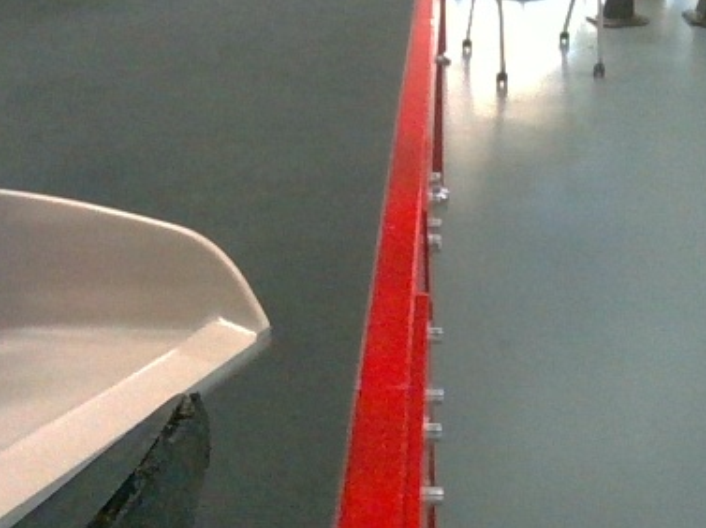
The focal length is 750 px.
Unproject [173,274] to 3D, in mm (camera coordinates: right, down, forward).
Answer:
(-60, 3, 262)

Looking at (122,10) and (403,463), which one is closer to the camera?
(403,463)

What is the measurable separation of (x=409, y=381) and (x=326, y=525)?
0.366 feet

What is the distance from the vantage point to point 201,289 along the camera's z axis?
25.8cm

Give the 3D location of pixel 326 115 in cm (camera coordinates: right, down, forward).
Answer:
(-2.7, -16.4, 83.1)

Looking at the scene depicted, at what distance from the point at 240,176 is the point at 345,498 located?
40.6 cm

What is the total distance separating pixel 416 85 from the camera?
891 mm

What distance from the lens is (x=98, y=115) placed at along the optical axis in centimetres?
86.3

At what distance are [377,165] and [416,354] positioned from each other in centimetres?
29.7

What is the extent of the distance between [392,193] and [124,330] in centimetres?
42.1

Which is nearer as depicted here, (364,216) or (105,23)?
(364,216)

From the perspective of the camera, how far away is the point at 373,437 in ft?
1.346

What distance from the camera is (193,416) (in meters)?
0.096

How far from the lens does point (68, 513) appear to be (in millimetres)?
79

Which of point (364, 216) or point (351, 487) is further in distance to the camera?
point (364, 216)

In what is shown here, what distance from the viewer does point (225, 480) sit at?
39.8 centimetres

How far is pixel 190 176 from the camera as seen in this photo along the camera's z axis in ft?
2.366
